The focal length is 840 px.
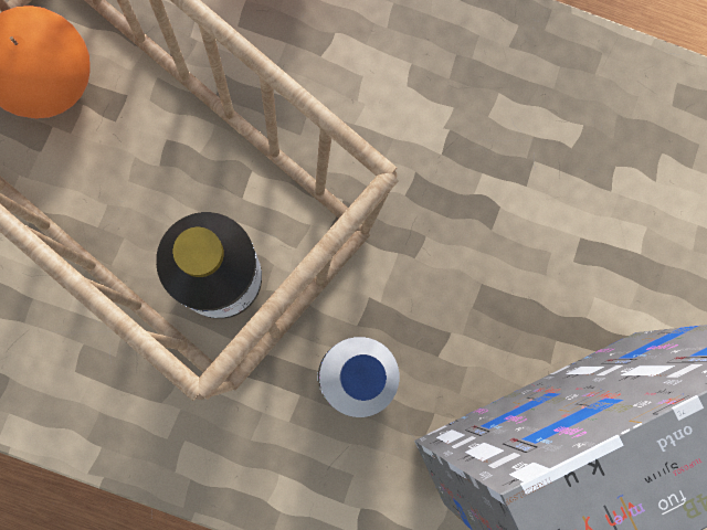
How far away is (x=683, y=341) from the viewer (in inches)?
21.16

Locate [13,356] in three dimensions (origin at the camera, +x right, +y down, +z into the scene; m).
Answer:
(-0.263, 0.071, 0.646)

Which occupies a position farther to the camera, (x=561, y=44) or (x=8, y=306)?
(x=561, y=44)

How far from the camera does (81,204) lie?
0.664m

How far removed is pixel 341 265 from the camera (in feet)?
2.164

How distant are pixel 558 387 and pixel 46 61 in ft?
1.425

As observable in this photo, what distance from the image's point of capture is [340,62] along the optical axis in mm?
692

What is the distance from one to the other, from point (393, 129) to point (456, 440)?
26.2cm

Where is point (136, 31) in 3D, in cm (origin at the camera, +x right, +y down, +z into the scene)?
(-16.9, -18.1, 64.8)

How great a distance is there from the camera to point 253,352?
2.117 ft

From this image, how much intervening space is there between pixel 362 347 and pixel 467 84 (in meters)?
0.257

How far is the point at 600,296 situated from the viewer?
681 millimetres

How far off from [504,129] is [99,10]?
0.343 metres

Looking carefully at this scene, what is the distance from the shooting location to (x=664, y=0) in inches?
55.40

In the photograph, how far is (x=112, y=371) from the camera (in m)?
0.649

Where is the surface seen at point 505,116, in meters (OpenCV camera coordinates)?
(0.126, -0.123, 0.695)

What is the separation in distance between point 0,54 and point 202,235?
0.732 ft

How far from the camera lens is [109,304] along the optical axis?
1.486 feet

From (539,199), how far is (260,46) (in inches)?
10.32
